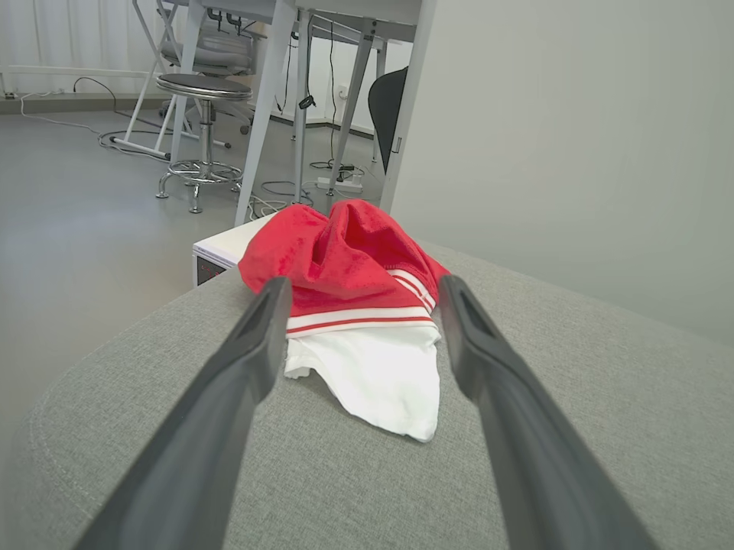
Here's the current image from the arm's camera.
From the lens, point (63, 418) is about 25.6 cm away.
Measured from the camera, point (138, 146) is 184.4 cm away.
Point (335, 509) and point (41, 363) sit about 79.1 cm from each other.
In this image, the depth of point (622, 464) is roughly 27.4 cm.
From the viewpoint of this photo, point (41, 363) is 70.1 cm away.
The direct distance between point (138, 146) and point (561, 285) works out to 203.9 cm.
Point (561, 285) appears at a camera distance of 75.8 cm.
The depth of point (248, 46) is 215.5 cm.
